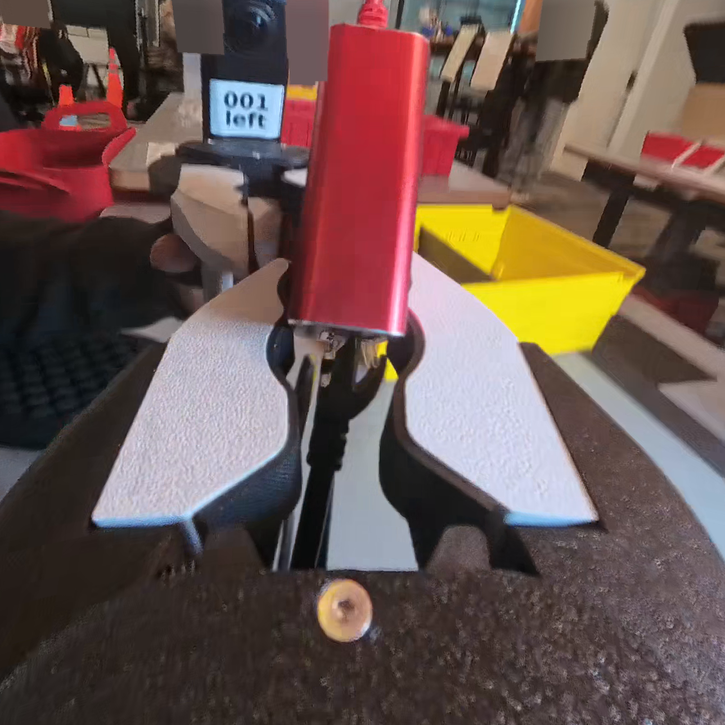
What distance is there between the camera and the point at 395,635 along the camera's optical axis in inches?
2.09

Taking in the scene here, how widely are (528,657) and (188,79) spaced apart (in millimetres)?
1641

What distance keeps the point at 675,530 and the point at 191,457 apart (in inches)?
2.73

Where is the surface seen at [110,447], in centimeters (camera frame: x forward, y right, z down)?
(7.4, -4.0, 1.3)

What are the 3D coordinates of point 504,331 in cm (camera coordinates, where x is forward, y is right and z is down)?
(9.8, 3.0, -0.8)

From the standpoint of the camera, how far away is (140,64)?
266.7 centimetres

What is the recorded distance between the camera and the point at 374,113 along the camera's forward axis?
0.08 metres

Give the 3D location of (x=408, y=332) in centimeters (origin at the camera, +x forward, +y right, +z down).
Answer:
(10.0, 1.0, -0.8)

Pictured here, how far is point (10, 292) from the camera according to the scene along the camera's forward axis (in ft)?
1.02

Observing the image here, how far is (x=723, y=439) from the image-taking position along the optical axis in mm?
430

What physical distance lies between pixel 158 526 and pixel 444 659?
0.04 m

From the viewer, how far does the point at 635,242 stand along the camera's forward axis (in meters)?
3.33

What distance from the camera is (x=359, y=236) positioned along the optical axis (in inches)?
3.33

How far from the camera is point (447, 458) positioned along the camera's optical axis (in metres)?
0.07

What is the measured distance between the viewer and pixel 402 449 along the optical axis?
2.97 inches
